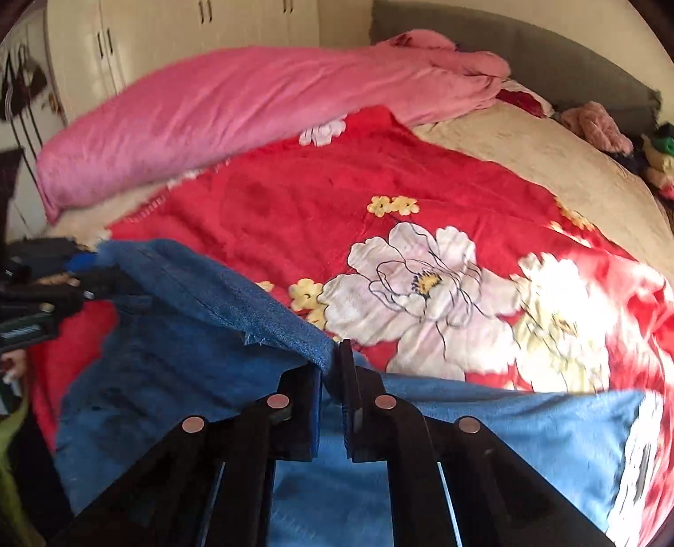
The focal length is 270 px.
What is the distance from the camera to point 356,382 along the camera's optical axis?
0.277 feet

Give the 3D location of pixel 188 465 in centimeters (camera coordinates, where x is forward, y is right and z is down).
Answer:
(4.4, -3.4, 4.4)

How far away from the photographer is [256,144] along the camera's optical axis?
42.4cm

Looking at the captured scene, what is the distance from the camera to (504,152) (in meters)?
0.49

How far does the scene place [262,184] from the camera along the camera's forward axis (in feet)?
1.02

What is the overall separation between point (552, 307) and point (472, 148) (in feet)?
1.38

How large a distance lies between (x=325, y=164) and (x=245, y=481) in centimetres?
37.0

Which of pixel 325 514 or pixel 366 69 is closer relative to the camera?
pixel 325 514

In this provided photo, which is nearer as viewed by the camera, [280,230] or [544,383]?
[544,383]

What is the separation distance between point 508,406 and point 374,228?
19.1 cm

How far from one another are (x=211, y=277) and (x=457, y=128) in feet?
2.24

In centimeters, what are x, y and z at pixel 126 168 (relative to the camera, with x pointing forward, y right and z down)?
(34.5, -36.5, -18.7)

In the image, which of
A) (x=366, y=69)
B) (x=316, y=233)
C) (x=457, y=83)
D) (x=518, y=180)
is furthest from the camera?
(x=457, y=83)

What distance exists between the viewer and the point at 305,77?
1.352ft

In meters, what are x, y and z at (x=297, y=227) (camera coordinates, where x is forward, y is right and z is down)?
(0.268, -0.040, -0.046)

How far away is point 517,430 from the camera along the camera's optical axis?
11.8 centimetres

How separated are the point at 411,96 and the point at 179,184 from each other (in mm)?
526

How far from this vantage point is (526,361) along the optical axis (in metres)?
0.17

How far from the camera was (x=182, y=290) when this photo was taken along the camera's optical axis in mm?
119

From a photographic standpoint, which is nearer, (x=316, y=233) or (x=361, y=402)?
(x=361, y=402)

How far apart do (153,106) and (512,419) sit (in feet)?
1.93

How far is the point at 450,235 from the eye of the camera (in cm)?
24.4

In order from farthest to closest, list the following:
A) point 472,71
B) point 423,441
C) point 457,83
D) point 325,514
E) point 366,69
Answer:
1. point 472,71
2. point 457,83
3. point 366,69
4. point 325,514
5. point 423,441
